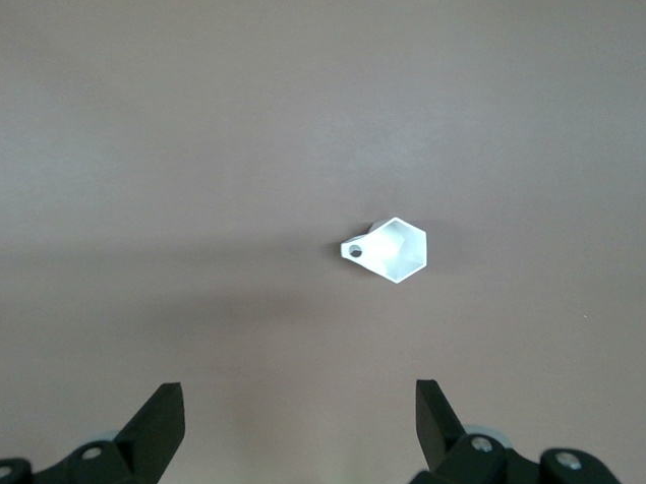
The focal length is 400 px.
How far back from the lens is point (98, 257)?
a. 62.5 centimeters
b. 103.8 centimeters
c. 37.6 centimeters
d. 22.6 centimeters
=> a
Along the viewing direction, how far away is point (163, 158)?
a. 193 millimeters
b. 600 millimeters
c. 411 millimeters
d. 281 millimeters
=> b
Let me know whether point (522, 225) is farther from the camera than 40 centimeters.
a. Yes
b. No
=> a
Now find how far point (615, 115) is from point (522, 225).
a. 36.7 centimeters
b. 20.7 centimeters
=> b
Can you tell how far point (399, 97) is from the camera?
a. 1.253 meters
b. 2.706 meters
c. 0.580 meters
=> c
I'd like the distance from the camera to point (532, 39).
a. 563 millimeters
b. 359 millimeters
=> a
